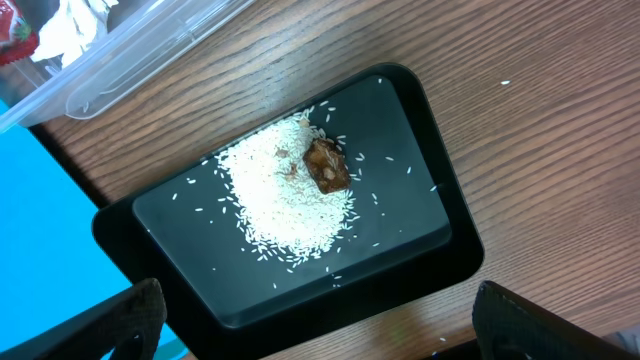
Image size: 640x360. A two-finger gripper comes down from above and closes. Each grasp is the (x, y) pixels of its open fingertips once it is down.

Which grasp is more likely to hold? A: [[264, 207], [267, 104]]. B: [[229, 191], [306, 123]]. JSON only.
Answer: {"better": "A", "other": "slips"}

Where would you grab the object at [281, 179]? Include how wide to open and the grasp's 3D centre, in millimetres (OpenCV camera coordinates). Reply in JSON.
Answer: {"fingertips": [[219, 130], [271, 217]], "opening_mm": 86, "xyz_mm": [-59, -2, 273]}

